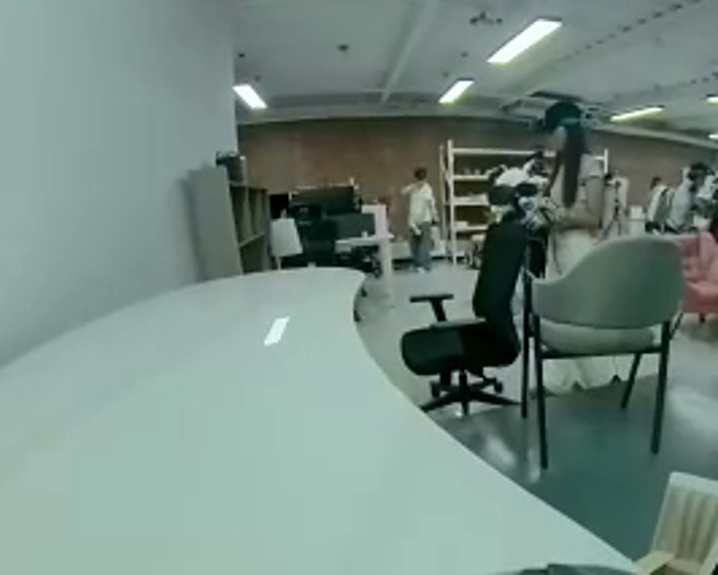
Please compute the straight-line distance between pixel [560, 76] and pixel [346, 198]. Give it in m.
about 2.98 m
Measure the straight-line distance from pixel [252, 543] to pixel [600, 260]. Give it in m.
about 1.03 m
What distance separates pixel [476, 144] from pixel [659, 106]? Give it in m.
about 2.52 m
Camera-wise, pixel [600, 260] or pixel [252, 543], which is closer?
pixel [252, 543]
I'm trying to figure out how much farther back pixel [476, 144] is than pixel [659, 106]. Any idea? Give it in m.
about 1.50 m
